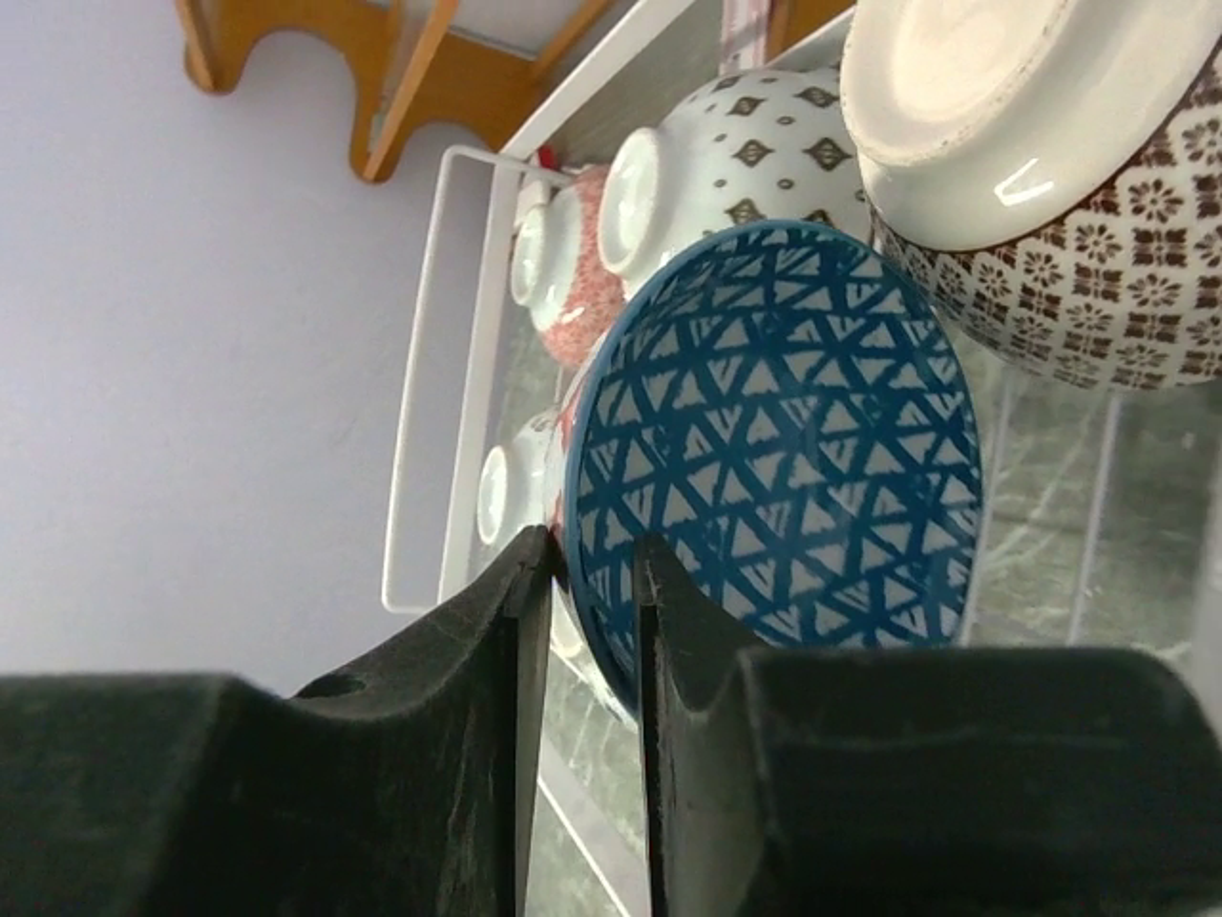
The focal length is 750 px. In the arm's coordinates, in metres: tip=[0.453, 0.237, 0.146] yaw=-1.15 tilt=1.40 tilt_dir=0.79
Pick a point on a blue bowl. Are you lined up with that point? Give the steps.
Blue bowl: at (774, 421)
Where the gripper would land, going straight down: (1065, 575)
Error right in the picture: about -0.015 m
Error up in the picture: about 0.037 m
Picture right, in the arm's axes = (cos(yaw), sin(yaw)) = (cos(-1.15), sin(-1.15)) = (0.408, -0.913)
Picture up, in the arm's axes = (-sin(yaw), cos(yaw)) = (0.913, 0.408)
Move = error right * picture right + error up * picture up = -0.015 * (0.408, -0.913) + 0.037 * (0.913, 0.408) = (0.028, 0.029) m
Goal = tip + move = (0.453, 0.237) + (0.028, 0.029) = (0.481, 0.266) m
Length of the move = sqrt(0.028^2 + 0.029^2) = 0.040 m
Lined up (within 0.02 m)? 0.040 >= 0.02, so no
